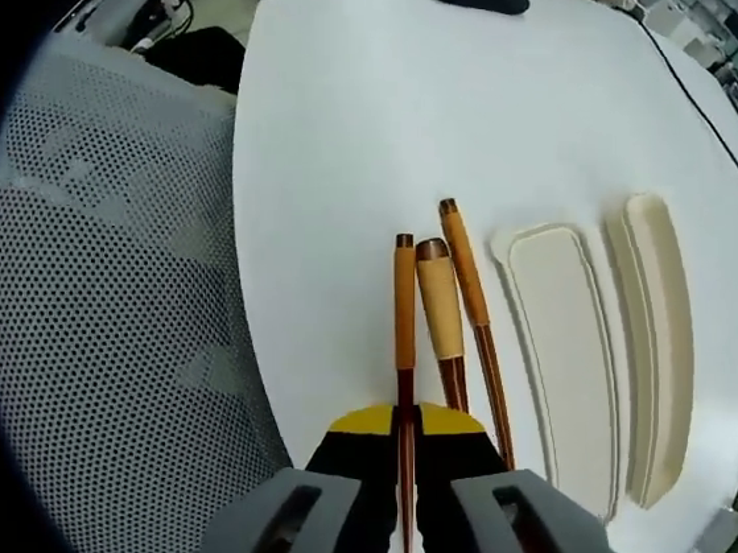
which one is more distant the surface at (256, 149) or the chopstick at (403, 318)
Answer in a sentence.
Looking at the surface at (256, 149) and the chopstick at (403, 318), the one further back is the surface at (256, 149).

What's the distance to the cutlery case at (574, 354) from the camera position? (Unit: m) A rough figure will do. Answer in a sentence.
The cutlery case at (574, 354) sits 0.11 m from the camera.

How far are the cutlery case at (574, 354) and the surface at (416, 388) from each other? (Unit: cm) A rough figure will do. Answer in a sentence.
The direct distance between the cutlery case at (574, 354) and the surface at (416, 388) works out to 9 cm.

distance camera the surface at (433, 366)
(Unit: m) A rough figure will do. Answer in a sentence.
The surface at (433, 366) has a depth from the camera of 0.12 m.

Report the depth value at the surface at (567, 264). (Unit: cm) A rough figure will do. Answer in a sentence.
In this image, the depth of the surface at (567, 264) is roughly 12 cm.

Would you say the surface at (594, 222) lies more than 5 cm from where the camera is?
Yep.

